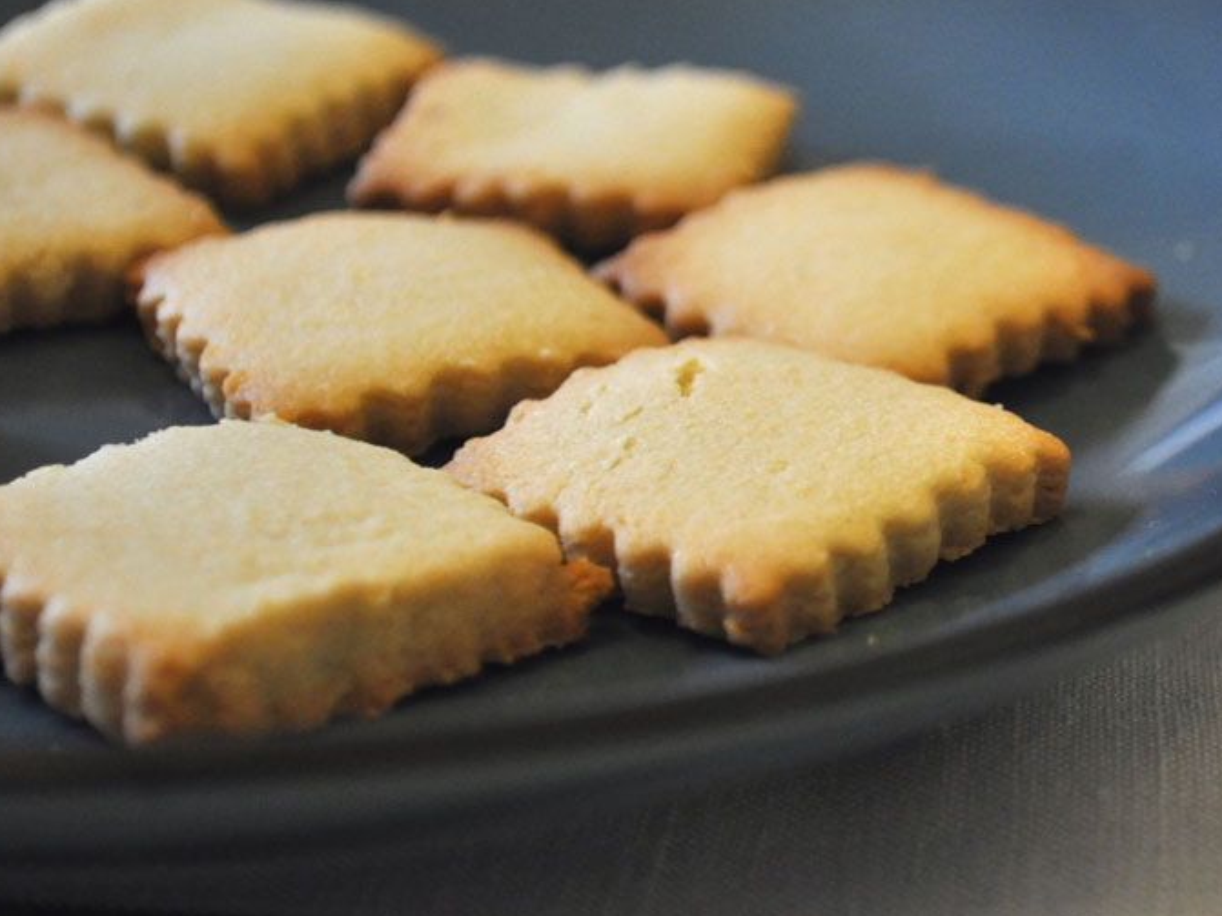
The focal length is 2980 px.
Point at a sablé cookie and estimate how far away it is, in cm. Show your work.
Location: (765, 481)
Opposite edges: (448, 470), (1060, 492)
Apparent size = √((1060 - 448)² + (492 - 470)²) = 612 px
Physical size ≈ 6.0 cm
Depth = focal length · physical size / apparent size = 2980 · 6.0 / 612 = 29.2 cm
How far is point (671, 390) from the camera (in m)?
0.305
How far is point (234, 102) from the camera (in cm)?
37.4
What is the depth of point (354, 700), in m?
0.266
